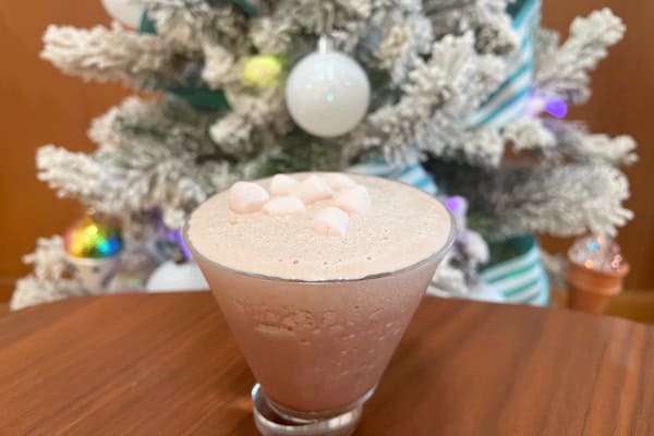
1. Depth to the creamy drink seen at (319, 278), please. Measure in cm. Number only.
34.6
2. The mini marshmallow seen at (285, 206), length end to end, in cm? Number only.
1.7
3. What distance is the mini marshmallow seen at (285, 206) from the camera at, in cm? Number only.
37.8
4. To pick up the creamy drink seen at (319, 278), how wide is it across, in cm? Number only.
10.2
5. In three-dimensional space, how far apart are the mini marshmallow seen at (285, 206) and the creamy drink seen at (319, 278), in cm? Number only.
4.6
